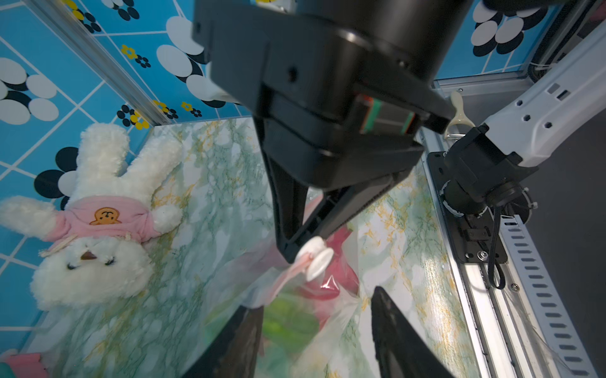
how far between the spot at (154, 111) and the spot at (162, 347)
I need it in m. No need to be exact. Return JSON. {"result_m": 0.57}
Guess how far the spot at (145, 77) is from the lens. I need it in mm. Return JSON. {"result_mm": 554}
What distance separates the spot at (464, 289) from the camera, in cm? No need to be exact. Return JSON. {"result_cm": 31}
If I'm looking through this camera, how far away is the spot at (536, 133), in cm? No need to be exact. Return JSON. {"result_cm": 21}
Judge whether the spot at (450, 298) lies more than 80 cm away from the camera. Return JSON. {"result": false}
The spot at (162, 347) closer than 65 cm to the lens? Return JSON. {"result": true}
